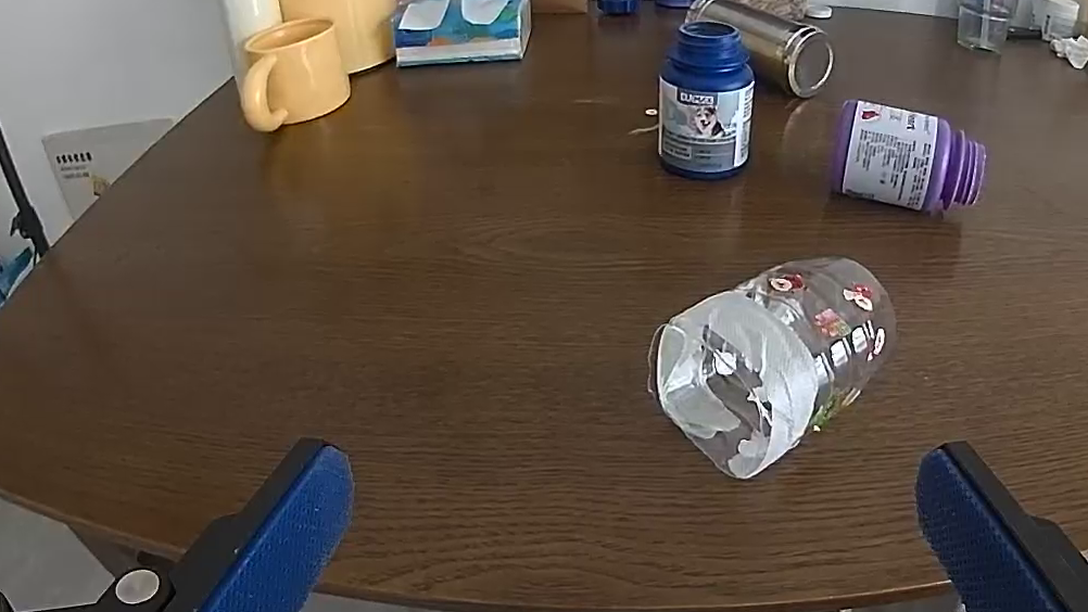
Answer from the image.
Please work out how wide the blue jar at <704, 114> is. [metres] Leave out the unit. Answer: 0.062
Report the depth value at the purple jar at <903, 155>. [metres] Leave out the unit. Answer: 0.387
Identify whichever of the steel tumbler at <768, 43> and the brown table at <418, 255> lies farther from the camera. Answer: steel tumbler
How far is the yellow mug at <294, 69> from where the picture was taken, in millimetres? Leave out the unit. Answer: 518
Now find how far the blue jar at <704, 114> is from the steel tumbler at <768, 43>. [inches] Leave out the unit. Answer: 7.1
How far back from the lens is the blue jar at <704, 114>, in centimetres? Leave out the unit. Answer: 42.2
